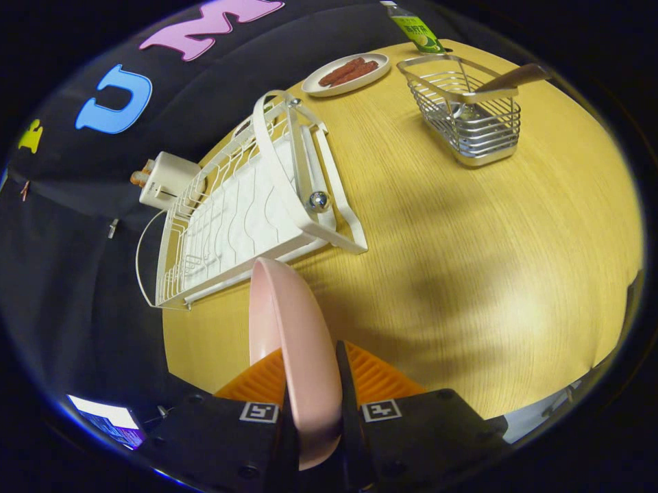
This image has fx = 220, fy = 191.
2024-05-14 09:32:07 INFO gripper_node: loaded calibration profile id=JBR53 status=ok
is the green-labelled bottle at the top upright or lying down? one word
Upright

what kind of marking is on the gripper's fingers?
Each finger has a square black and white fiducial-style tag on it.

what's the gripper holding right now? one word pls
Bowl

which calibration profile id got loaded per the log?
The loaded calibration profile id is JBR53.

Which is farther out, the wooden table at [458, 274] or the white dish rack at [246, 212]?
The white dish rack.

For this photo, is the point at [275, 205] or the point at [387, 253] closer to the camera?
The point at [387, 253].

